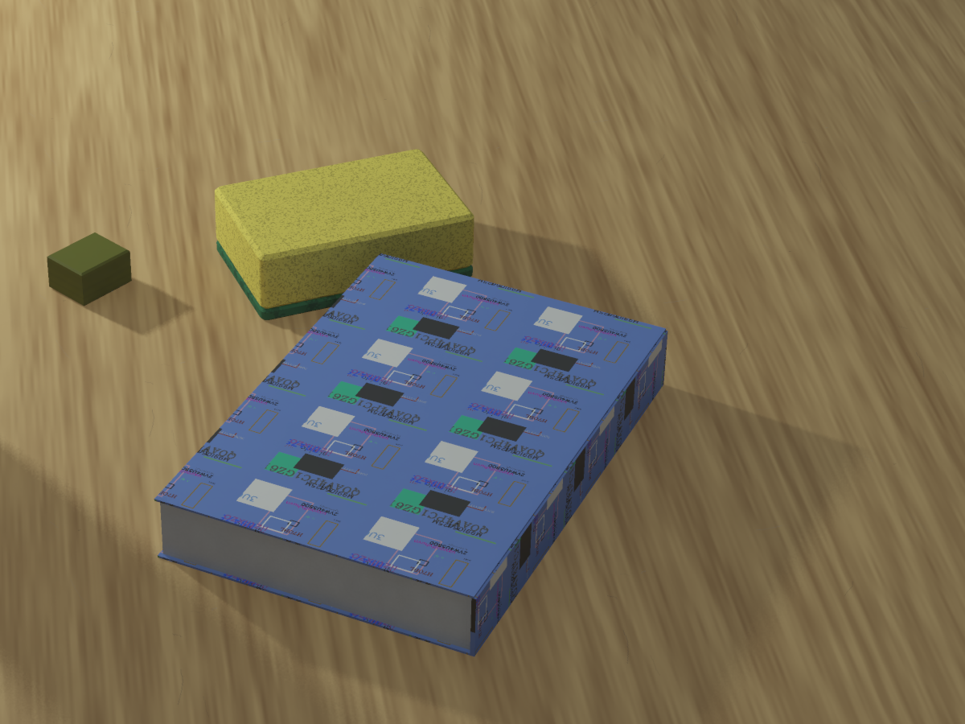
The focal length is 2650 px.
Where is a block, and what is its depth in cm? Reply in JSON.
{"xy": [89, 269], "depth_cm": 126.0}
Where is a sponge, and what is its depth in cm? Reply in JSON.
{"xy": [338, 228], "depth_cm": 126.2}
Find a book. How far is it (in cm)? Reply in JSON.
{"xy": [416, 451], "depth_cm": 112.5}
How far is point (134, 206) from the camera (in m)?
1.344
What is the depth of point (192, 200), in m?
1.350
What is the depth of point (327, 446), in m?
1.126
